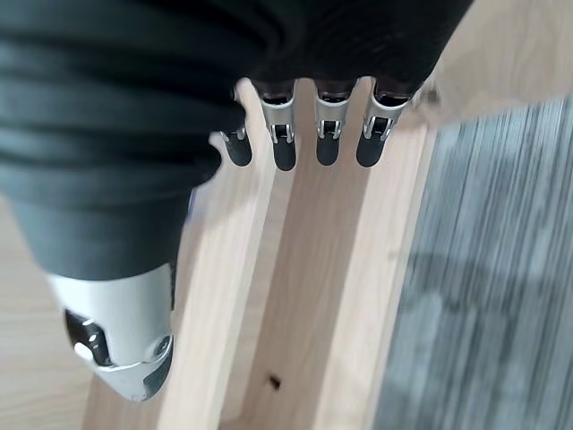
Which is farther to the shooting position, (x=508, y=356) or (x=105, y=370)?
(x=508, y=356)

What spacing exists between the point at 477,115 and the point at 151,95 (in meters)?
0.655

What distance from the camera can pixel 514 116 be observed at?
1.764 ft

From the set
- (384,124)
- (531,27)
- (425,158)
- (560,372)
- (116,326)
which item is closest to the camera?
(116,326)

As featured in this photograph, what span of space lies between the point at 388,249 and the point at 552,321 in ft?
0.918

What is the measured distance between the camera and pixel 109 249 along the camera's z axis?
0.051 metres

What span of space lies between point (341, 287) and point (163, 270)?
2.043 feet

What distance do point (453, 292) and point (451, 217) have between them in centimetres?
15.2

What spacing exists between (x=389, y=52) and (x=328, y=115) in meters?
0.084

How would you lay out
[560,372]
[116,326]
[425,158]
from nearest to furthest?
[116,326] → [560,372] → [425,158]

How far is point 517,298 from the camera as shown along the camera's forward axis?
1.616 ft

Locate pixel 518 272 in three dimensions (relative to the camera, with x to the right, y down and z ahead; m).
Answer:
(0.433, 0.078, 0.497)

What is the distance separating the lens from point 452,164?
595 mm

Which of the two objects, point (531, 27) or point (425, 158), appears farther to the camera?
point (425, 158)

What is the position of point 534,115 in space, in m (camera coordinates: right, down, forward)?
(0.483, -0.211, 0.517)

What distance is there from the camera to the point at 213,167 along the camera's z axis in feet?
0.202

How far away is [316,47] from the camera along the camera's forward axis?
6.6cm

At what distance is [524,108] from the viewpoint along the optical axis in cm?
52.9

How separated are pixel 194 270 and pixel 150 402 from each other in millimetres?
191

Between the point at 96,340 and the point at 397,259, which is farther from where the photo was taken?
the point at 397,259

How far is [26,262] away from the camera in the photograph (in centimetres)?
43.2

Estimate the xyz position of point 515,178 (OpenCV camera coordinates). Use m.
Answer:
(0.448, -0.093, 0.522)

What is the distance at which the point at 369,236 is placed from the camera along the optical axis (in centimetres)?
62.3
